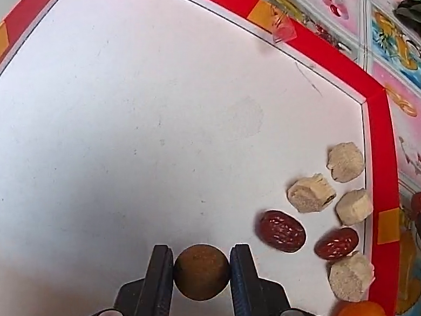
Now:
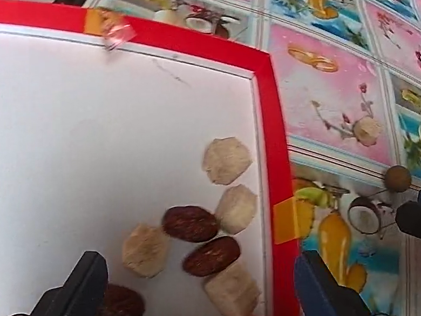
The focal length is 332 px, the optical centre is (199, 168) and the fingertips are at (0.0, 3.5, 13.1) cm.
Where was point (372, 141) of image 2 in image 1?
out of view
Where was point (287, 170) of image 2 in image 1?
[394, 185]
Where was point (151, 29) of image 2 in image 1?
[306, 36]
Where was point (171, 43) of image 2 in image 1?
[316, 54]
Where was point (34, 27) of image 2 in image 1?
out of view
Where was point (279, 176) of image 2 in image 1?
[386, 188]
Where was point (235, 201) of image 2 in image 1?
[361, 199]
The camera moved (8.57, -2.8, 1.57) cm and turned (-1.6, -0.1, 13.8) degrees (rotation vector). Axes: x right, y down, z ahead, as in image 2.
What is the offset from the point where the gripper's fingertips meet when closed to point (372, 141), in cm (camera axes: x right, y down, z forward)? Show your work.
Match in image 1: out of view, so can't triangulate
Depth ≈ 25.8 cm
Right of the camera ≈ 14.9 cm
Down from the camera ≈ -2.3 cm
Offset = (right, down, depth) − fingertips = (14.9, -2.3, 25.8) − (0.0, 3.5, 13.1) = (14.9, -5.8, 12.7) cm
Between the fingers? no
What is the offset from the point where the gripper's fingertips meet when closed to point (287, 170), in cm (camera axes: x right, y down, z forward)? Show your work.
Match in image 1: (394, 185)
Lens distortion: too large to triangulate
Depth ≈ 19.2 cm
Right of the camera = (x − centre x) × depth ÷ focal length = (287 − 199) × 19.2 ÷ 332 = 5.1 cm
Down from the camera = (y − centre y) × depth ÷ focal length = (170 − 168) × 19.2 ÷ 332 = 0.1 cm
Offset = (right, down, depth) − fingertips = (5.1, 0.1, 19.2) − (0.0, 3.5, 13.1) = (5.1, -3.4, 6.1) cm
Between the fingers? no
